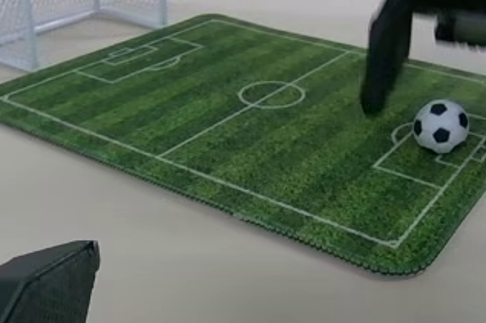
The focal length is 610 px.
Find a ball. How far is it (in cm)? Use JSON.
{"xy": [442, 120], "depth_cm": 24.8}
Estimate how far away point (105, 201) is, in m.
0.219
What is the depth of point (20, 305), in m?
0.071
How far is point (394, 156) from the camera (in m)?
0.249
